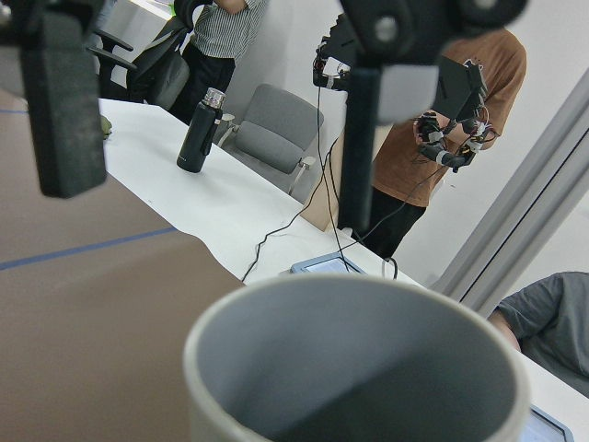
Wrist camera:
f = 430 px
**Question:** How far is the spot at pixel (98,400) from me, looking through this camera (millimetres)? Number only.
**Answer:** 374

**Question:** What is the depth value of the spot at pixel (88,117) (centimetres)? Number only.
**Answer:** 13.7

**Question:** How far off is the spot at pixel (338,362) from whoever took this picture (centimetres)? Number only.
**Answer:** 15.9

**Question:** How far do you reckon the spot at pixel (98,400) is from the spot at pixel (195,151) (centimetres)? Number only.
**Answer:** 85.0

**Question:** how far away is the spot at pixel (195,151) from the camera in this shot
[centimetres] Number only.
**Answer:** 114.6

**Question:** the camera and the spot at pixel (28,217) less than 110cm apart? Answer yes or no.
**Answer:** Yes

